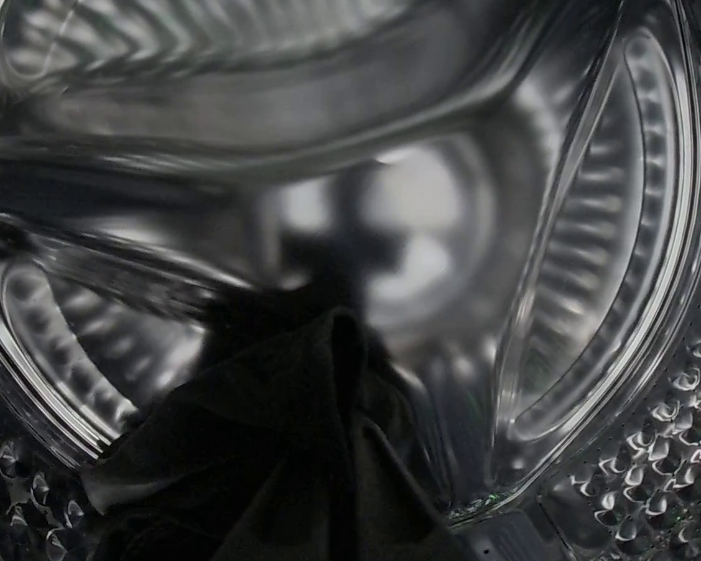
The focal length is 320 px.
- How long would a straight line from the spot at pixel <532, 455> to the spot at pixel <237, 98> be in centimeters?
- That's roughly 28.8 cm.
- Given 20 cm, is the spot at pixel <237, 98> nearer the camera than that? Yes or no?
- yes
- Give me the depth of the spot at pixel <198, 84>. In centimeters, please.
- The camera is 9.5 cm from the spot at pixel <198, 84>.
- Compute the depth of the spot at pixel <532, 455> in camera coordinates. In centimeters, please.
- That's 21.2 cm.
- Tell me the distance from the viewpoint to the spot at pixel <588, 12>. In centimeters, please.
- Around 9.5 cm.
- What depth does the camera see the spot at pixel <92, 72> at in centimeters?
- Estimated at 8.8 cm.
